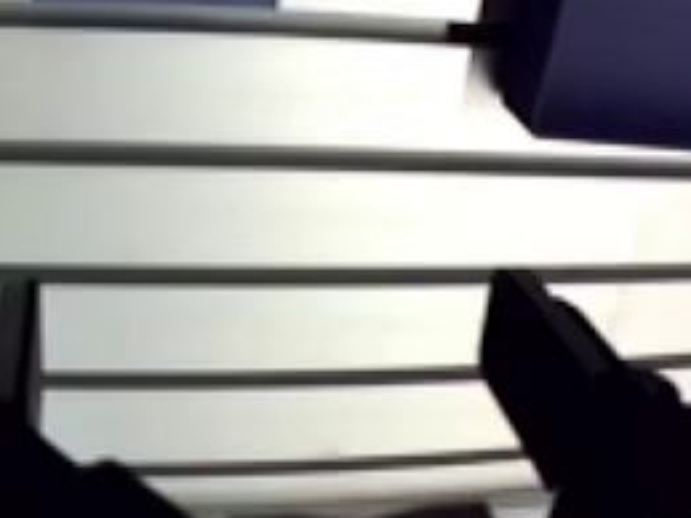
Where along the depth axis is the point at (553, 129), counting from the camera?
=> 0.355m
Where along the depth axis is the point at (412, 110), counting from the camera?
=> 0.365m
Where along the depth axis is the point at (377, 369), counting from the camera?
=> 0.431m
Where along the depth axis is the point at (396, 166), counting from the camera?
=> 0.380m
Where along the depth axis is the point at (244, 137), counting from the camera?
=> 0.352m
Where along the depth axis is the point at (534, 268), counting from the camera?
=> 0.423m
